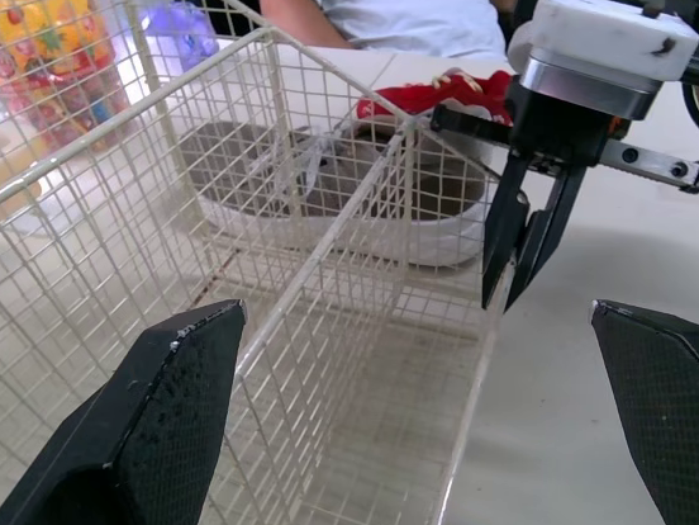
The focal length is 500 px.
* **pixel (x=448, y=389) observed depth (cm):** 27.1
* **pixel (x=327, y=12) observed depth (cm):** 96.7
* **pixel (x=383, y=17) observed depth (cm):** 93.2
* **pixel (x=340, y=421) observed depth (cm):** 26.1
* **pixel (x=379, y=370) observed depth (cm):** 28.5
